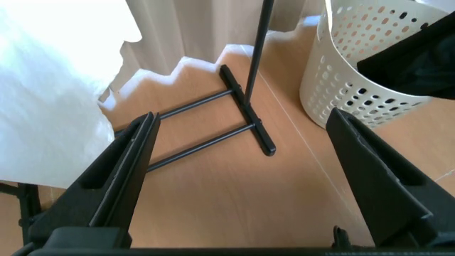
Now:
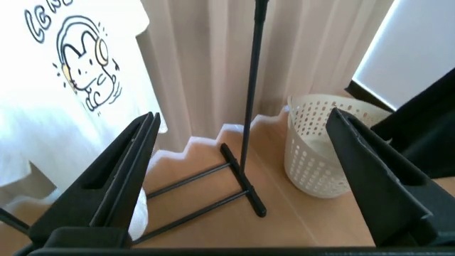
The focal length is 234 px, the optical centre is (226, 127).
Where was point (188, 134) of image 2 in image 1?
[179, 54]
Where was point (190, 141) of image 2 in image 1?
[181, 63]
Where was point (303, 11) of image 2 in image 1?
out of view
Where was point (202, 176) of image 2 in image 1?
[197, 106]
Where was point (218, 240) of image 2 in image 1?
[216, 181]
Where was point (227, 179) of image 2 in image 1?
[227, 110]
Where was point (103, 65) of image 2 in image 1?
out of view
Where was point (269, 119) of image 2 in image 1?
[282, 36]
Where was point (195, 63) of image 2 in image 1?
out of view
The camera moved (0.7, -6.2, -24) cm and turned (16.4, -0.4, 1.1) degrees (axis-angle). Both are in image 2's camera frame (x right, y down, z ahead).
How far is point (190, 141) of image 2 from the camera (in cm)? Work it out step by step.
Match in image 1: (181, 63)
Lens distortion: small
Corrected for the turn = (181, 63) rotated by (-16.4, 0.4, -1.1) degrees = (184, 132)
Parallax in y = 132 - 141 = -9 px, too small to triangulate
Estimated depth ≈ 127.6 cm
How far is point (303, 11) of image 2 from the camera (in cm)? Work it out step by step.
Match in image 1: out of view, so can't triangulate
Estimated depth ≈ 93.7 cm
